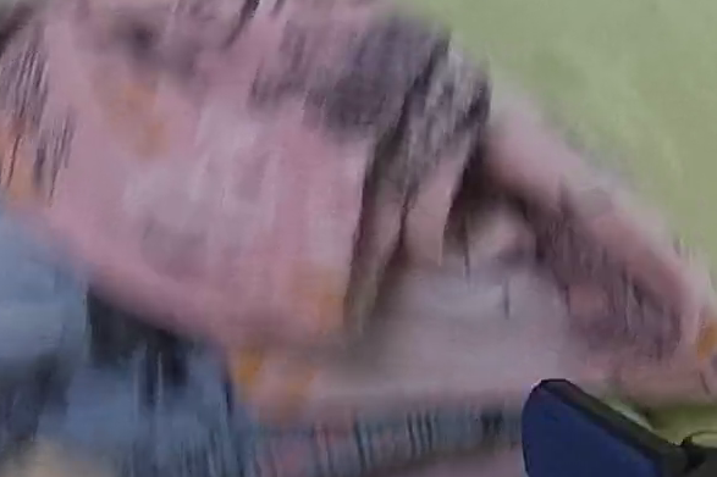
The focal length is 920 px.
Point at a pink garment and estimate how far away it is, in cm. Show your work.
Position in the image: (285, 172)
Endpoints: (231, 366), (462, 55)
Size in the image = sqrt((462 - 231)**2 + (366 - 55)**2) = 387 px
Actual size ~ 9.6 cm
Distance = focal length * actual size / size in the image = 920 * 9.6 / 387 = 22.8 cm
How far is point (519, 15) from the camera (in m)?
0.504
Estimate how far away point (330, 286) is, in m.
0.196
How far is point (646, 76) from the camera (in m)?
0.423
